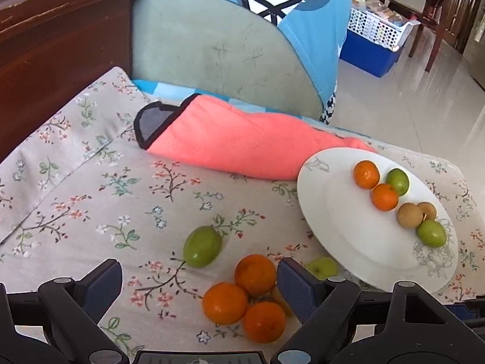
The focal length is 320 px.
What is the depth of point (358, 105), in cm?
126.5
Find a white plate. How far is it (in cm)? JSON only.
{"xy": [364, 237], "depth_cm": 28.6}
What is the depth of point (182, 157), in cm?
33.5
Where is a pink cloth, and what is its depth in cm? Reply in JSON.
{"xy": [268, 146], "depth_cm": 34.8}
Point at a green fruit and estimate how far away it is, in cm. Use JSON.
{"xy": [204, 243], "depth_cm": 24.7}
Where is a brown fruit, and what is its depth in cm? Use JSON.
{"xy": [410, 216], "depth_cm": 28.8}
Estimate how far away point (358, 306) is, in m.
0.085
